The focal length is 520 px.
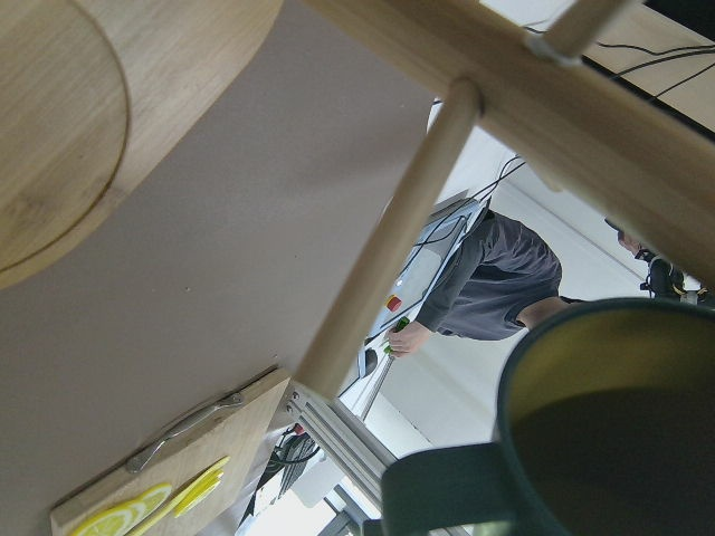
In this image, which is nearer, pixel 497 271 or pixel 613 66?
pixel 613 66

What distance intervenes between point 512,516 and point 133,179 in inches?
7.76

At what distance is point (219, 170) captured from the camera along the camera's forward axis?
27.3 cm

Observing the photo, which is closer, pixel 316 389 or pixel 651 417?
pixel 316 389

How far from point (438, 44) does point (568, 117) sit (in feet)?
0.12

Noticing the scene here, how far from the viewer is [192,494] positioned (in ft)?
1.77

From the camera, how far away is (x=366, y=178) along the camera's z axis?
40.7 cm

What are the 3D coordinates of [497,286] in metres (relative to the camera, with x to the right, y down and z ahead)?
(0.400, 0.044, 1.489)

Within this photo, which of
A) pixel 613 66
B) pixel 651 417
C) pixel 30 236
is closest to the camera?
pixel 651 417

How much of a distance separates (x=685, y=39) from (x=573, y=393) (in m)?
0.81

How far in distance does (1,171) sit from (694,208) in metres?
0.20

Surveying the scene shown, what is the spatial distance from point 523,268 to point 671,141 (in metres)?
1.37

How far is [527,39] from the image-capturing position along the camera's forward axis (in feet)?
0.40

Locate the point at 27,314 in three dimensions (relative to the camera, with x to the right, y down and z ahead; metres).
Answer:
(-0.154, 0.020, 0.241)

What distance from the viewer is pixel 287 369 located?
0.58 meters

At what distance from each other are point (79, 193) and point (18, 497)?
0.25m

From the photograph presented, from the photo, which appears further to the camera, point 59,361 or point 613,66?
point 613,66

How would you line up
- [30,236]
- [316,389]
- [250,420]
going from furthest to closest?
[250,420] > [30,236] > [316,389]

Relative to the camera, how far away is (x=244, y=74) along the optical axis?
0.791 ft

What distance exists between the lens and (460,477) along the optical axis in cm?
10.9

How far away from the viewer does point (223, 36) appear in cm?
21.1

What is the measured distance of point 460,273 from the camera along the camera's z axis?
50.00 inches

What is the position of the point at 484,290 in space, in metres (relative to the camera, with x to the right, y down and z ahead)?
(0.366, 0.057, 1.509)
